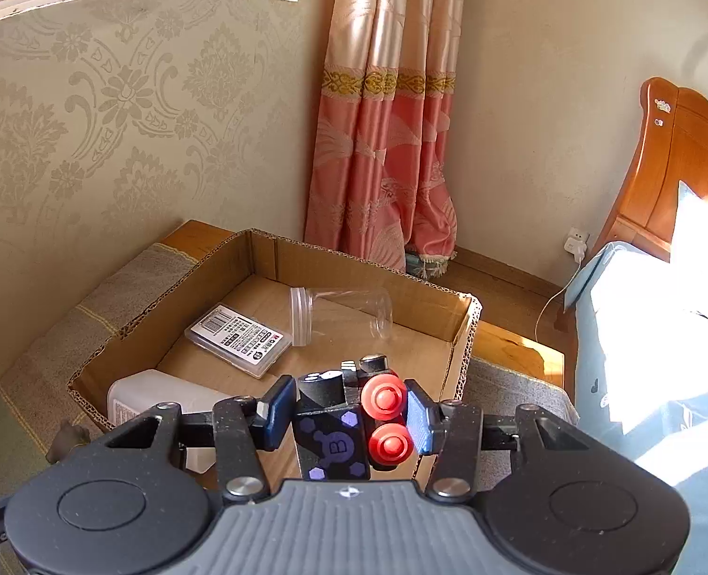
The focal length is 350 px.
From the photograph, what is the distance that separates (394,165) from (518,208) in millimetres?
599

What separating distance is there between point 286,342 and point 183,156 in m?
0.34

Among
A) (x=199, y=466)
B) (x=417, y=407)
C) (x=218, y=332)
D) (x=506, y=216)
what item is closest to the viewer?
(x=417, y=407)

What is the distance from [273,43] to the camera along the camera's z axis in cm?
51.4

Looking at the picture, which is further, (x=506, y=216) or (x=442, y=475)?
(x=506, y=216)

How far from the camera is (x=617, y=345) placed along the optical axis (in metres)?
0.70

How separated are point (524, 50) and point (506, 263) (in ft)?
2.82

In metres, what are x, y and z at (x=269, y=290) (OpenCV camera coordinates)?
(-0.092, 0.003, 0.375)

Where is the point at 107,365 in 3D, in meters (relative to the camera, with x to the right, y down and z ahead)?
(-0.192, 0.059, 0.219)

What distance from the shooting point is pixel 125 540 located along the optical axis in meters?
0.03

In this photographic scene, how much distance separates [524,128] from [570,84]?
256 mm

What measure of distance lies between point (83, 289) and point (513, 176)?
4.291 feet

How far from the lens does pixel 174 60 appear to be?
34.9 centimetres

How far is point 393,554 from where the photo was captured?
3.9 centimetres

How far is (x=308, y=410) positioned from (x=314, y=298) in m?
0.18

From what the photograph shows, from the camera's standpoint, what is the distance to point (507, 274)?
4.489 ft

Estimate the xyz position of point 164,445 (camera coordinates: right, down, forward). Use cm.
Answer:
(-4.2, 3.5, 6.4)

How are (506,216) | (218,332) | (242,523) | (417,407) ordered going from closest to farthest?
(242,523) < (417,407) < (218,332) < (506,216)

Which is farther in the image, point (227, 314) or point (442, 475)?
point (227, 314)

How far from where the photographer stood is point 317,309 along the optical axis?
0.997ft

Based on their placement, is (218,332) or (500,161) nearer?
(218,332)

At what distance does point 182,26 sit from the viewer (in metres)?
0.33

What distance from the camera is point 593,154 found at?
979 mm
